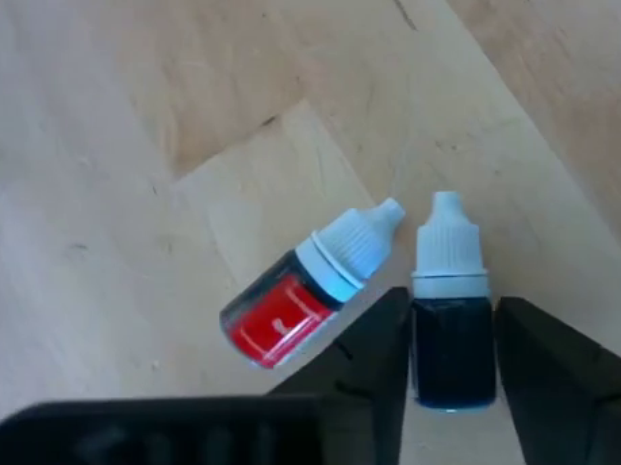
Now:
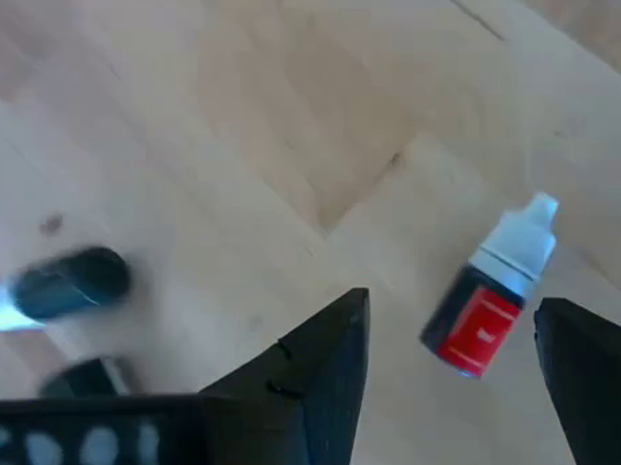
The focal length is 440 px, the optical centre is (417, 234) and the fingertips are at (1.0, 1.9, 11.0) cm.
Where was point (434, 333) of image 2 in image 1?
[233, 312]
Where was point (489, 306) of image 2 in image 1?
[293, 298]
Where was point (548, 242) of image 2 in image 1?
[382, 250]
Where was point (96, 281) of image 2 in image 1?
out of view
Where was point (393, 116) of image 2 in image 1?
[283, 76]
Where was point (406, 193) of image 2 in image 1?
[270, 160]
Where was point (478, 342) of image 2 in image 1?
[271, 332]
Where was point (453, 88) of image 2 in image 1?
[353, 65]
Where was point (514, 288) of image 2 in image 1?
[328, 288]
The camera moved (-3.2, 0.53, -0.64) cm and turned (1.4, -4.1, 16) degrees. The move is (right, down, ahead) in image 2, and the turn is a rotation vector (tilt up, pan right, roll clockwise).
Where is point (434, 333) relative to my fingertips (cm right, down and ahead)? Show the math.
Match in image 1: (233, 312)
Lens distortion: small
With the camera's turn undone = (233, 312) rotated by (-1.4, 4.1, -16) degrees = (297, 364)
Parallax in x = 297 − 434 = -137 px
Pixels from centre = 297 − 417 = -120 px
Depth = (focal length × move right − pixels from centre × move ahead) ÷ parallax = (440 × (-3.2) − (-120) × (-0.64)) ÷ (-137) = (-1408 − 76.8) ÷ (-137) = -1484.8 ÷ (-137) = 10.8 cm
Right of the camera = (x − centre x) × depth ÷ focal length = (434 − 417) × 10.8 ÷ 440 = 0.4 cm
Down from the camera = (y − centre y) × depth ÷ focal length = (333 − 234) × 10.8 ÷ 440 = 2.4 cm
Offset = (right, down, depth) − fingertips = (0.4, 2.4, 10.8) − (1.0, 1.9, 11.0) = (-0.6, 0.5, -0.2) cm
Between the fingers? yes
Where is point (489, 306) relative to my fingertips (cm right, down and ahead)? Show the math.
Match in image 1: (293, 298)
Lens distortion: small
With the camera's turn undone = (293, 298) rotated by (-1.4, 4.1, -16) degrees = (349, 335)
Parallax in x = 349 − 489 = -140 px
Pixels from centre = 349 − 417 = -68 px
Depth = (focal length × move right − pixels from centre × move ahead) ÷ parallax = (440 × (-3.2) − (-68) × (-0.64)) ÷ (-140) = (-1408 − 43.52) ÷ (-140) = -1451.52 ÷ (-140) = 10.4 cm
Right of the camera = (x − centre x) × depth ÷ focal length = (489 − 417) × 10.4 ÷ 440 = 1.7 cm
Down from the camera = (y − centre y) × depth ÷ focal length = (306 − 234) × 10.4 ÷ 440 = 1.7 cm
Offset = (right, down, depth) − fingertips = (1.7, 1.7, 10.4) − (1.0, 1.9, 11.0) = (0.7, -0.2, -0.6) cm
Between the fingers? yes
